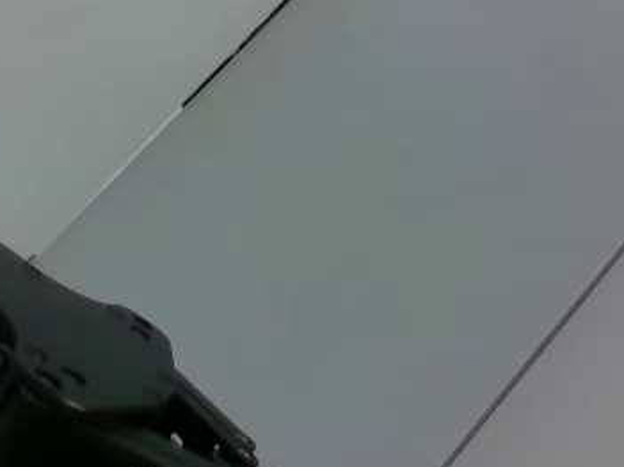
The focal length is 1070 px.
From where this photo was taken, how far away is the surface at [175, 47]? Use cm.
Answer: 85.8 cm
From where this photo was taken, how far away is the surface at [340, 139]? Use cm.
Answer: 78.7 cm
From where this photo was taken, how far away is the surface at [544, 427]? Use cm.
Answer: 59.9 cm
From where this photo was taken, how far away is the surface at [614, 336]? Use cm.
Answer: 61.4 cm
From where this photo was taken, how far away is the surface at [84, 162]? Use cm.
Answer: 84.3 cm
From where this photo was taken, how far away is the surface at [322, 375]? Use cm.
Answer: 67.3 cm
